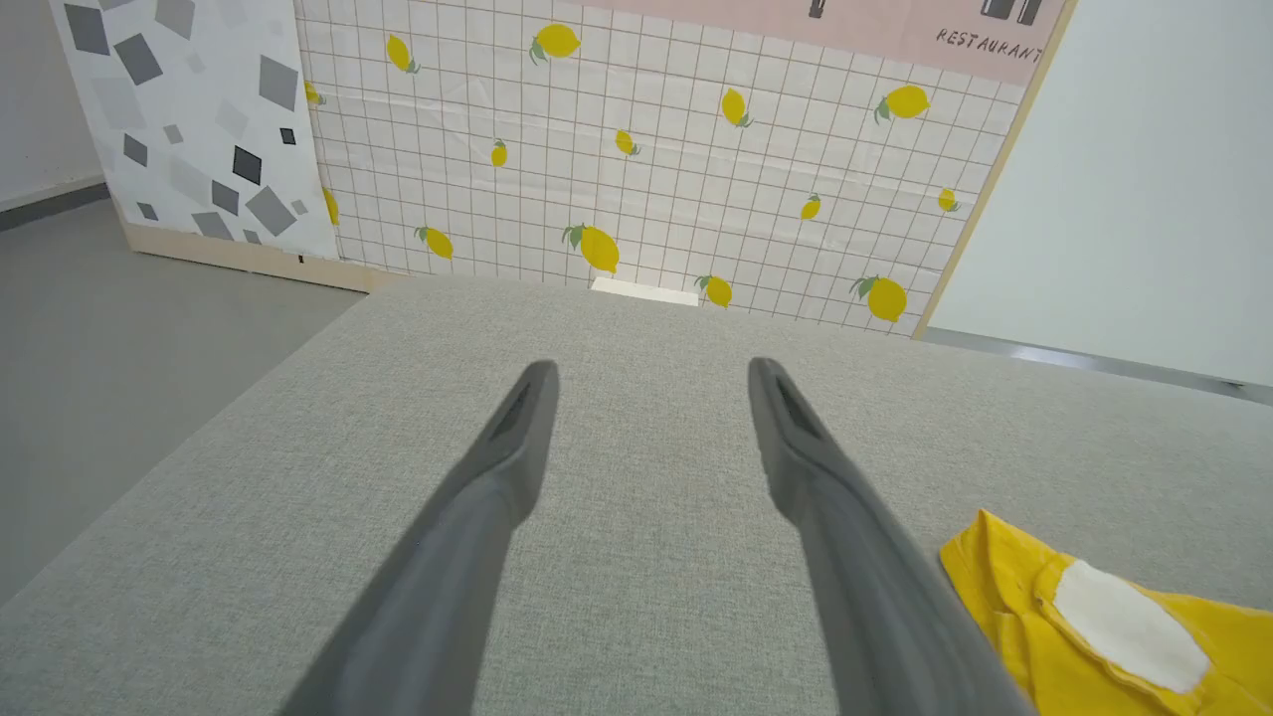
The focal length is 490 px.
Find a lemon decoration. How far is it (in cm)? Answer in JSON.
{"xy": [590, 240], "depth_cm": 96.8}
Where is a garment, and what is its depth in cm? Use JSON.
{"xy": [1111, 647], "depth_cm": 19.9}
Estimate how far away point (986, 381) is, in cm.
42.2
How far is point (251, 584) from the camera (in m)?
0.211
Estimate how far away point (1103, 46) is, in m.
0.851
